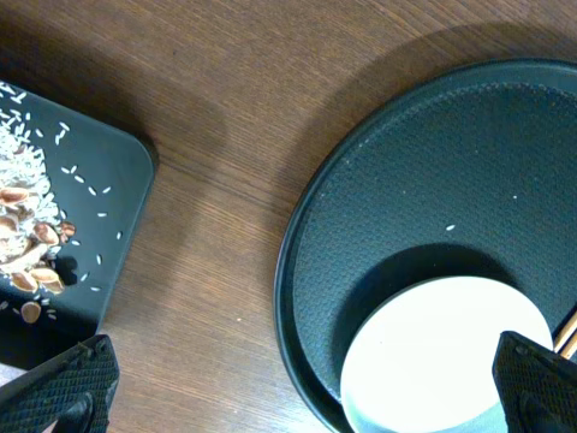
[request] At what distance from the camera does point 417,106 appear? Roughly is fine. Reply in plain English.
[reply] Point 417,106 lies at roughly 29 cm from the camera.
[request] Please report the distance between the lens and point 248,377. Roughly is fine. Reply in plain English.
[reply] The distance from the camera to point 248,377 is 34 cm.
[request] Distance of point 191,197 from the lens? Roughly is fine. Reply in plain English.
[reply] From the viewpoint of this photo, point 191,197 is 30 cm away.
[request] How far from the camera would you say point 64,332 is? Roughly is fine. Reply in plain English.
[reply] Seen from the camera, point 64,332 lies at a depth of 32 cm.
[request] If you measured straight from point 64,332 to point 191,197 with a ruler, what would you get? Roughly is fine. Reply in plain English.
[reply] The direct distance between point 64,332 and point 191,197 works out to 15 cm.
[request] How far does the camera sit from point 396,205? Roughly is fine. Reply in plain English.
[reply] From the lens, point 396,205 is about 31 cm away.
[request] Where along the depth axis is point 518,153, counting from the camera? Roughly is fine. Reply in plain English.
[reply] Relative to the camera, point 518,153 sits at a depth of 30 cm.
